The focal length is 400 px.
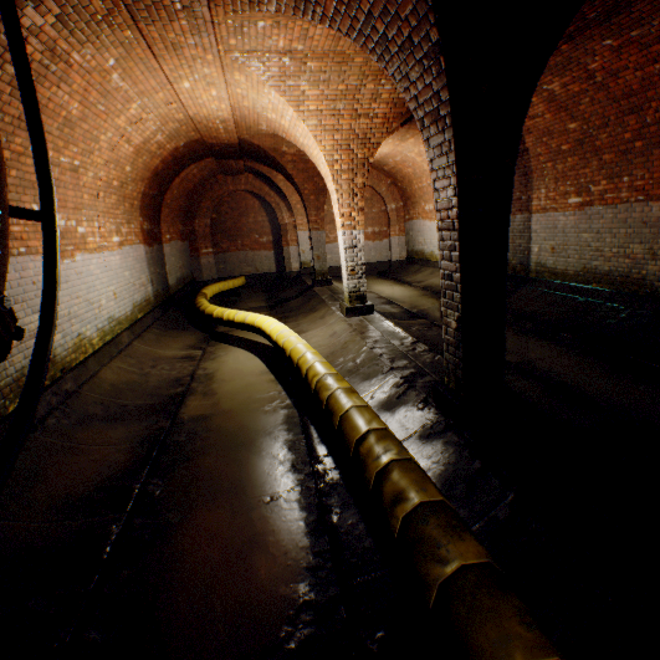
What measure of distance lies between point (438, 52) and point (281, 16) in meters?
2.72

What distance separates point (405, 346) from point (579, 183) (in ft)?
17.9

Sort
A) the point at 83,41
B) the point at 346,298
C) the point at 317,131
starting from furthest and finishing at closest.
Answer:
the point at 346,298, the point at 317,131, the point at 83,41

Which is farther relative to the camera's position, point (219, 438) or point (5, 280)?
point (219, 438)

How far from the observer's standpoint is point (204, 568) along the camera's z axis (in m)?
3.09

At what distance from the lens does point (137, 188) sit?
944 cm

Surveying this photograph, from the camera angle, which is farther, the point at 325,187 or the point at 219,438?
the point at 325,187

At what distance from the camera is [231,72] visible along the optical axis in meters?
6.08

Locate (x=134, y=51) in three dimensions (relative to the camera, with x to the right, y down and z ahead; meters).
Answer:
(-2.51, -3.60, 5.16)

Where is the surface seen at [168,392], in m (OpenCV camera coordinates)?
(-2.47, 0.95, 6.29)

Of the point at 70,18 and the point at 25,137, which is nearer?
the point at 70,18

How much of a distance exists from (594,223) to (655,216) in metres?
1.29

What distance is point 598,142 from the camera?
7.16 metres

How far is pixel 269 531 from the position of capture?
338 centimetres

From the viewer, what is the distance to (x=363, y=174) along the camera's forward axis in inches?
305

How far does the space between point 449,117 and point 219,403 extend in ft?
15.8

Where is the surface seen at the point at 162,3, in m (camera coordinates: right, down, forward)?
(-1.69, -3.31, 4.01)

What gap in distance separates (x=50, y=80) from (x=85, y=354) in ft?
12.5

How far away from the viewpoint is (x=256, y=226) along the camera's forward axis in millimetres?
17770

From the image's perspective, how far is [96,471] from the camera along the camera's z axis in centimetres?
425

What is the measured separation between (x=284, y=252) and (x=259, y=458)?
14.1 meters

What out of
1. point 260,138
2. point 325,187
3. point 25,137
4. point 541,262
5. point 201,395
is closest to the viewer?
point 25,137

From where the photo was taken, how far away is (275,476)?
4099 mm
